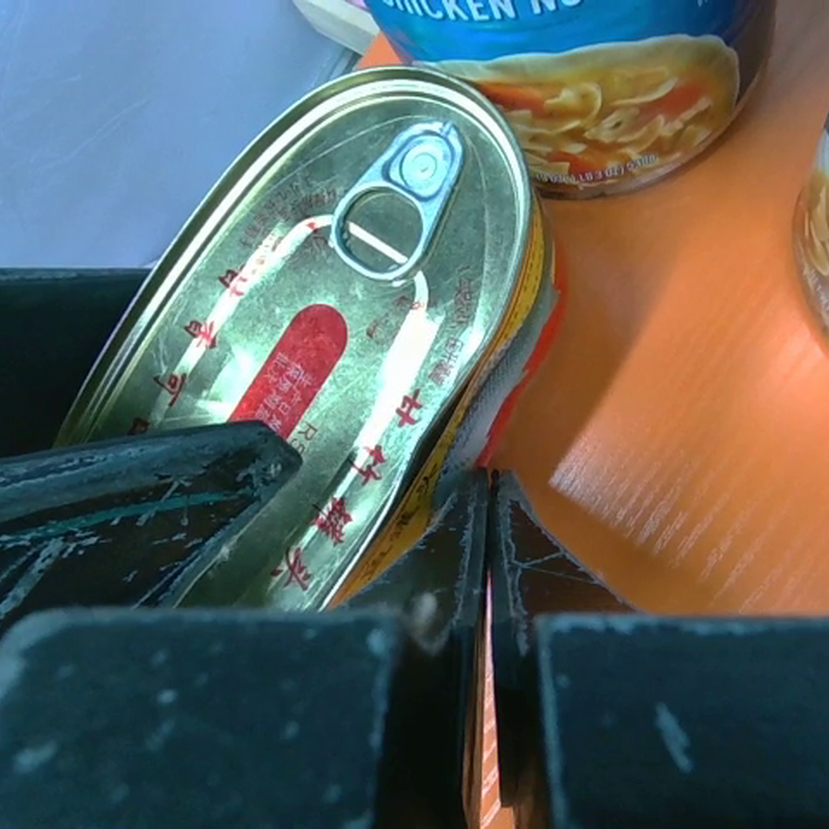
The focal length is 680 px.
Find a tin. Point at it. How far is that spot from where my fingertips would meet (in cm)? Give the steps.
Where the fingertips would meet: at (488, 493), depth ≈ 14.9 cm
Tin: at (353, 294), depth ≈ 12.7 cm
Forward = object depth - fingertip depth = 12.7 - 14.9 = -2.2 cm
Right of the fingertips ≈ -2.5 cm
Down from the fingertips ≈ -4.0 cm
Total distance = √(forward² + right² + down²) = √((-2.2)² + (-2.5)² + (-4.0)²) = 5.2 cm
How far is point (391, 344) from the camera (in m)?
0.123
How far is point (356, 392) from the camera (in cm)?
12.4
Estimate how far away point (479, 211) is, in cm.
12.0
